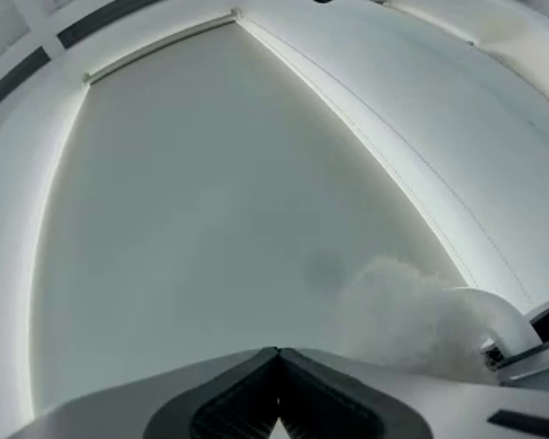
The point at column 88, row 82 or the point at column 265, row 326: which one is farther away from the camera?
The point at column 88, row 82.

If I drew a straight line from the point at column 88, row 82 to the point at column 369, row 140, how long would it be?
1244 millimeters.

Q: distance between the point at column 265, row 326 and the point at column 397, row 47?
420 millimeters.

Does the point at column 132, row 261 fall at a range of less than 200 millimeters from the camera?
No.

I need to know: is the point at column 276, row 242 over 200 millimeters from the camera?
Yes.

